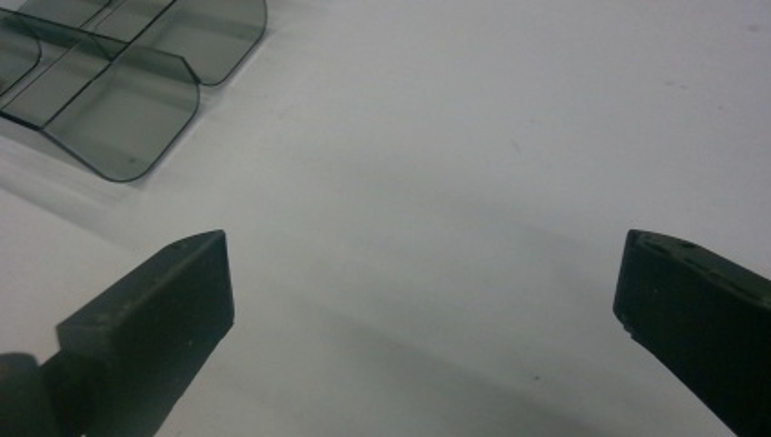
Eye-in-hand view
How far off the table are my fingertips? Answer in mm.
30 mm.
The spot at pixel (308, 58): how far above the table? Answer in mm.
0 mm.
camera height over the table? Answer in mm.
132 mm.
